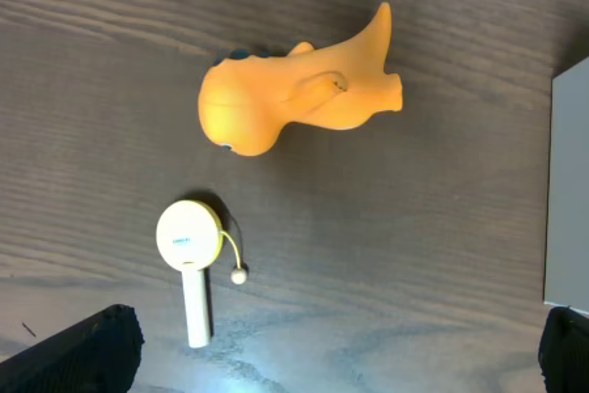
### Work out how far the orange toy is from the camera's viewpoint.
About 26.1 cm

### Where is the orange toy left-right relative to the gripper fingers, and how far?
0.5 cm to the left

